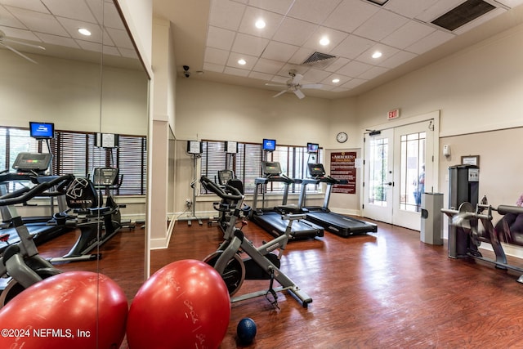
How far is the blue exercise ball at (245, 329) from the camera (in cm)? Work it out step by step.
Endpoints: (246, 317), (246, 345)
Real span ≈ 20.9 cm
Span in the image = 345 - 317 = 28 px
Focal length ≈ 210 px
Depth = focal length * real span / span in the image = 210 * 20.9 / 28 = 156.8 cm
